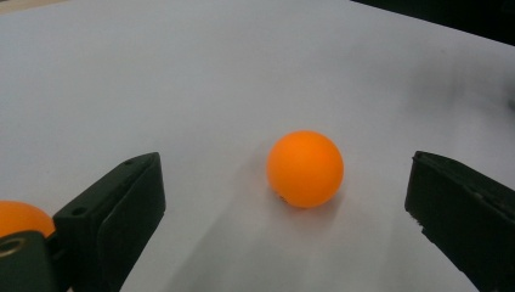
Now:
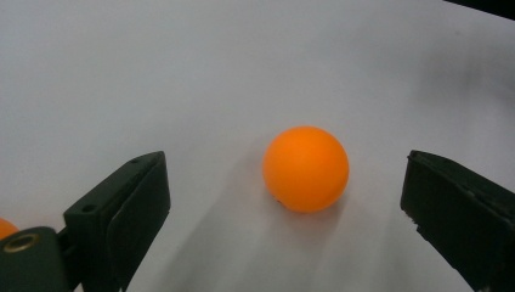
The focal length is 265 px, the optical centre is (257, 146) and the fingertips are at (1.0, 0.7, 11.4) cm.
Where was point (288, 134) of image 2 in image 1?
[289, 137]
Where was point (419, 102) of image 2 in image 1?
[408, 112]
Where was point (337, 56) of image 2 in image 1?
[333, 70]
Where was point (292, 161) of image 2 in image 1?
[293, 160]
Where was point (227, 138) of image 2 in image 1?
[232, 142]
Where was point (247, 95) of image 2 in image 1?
[250, 105]
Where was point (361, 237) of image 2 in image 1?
[356, 232]
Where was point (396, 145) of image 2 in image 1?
[388, 149]
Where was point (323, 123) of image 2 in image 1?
[321, 131]
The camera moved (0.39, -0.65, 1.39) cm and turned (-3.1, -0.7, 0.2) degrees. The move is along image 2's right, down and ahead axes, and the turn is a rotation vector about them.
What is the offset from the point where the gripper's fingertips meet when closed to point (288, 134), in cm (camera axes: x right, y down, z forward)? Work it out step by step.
Match in image 1: (289, 137)
Lens distortion: small
With the camera's turn undone = (289, 137) rotated by (3.1, 0.7, -0.2) degrees = (292, 122)
Parallax in y = 122 - 134 = -12 px
Pixels from centre = 122 - 146 = -24 px
Depth = (focal length * move down - pixels from centre * move ahead) / parallax = (265 * (-0.65) - (-24) * 1.39) / (-12) = (-172.25 - (-33.36)) / (-12) = -138.89 / (-12) = 11.6 cm
Right of the camera = (x - centre x) * depth / focal length = (288 - 257) * 11.6 / 265 = 1.4 cm
Down from the camera = (y - centre y) * depth / focal length = (134 - 146) * 11.6 / 265 = -0.5 cm
From the fingertips = (right, down, depth) - fingertips = (1.4, -0.5, 11.6) - (1.0, 0.7, 11.4) = (0.4, -1.2, 0.2) cm
Between the fingers? maybe
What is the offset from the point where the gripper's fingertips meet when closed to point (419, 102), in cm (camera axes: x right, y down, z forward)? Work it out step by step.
Match in image 1: (408, 112)
Lens distortion: small
With the camera's turn undone = (408, 112) rotated by (3.1, 0.7, -0.2) degrees = (413, 96)
Parallax in x = 413 - 419 = -6 px, too small to triangulate
Depth by eye: about 19.7 cm
Right of the camera: about 12.2 cm
Down from the camera: about -3.3 cm
From the fingertips = (right, down, depth) - fingertips = (12.2, -3.3, 19.7) - (1.0, 0.7, 11.4) = (11.2, -4.0, 8.3) cm
Between the fingers? no
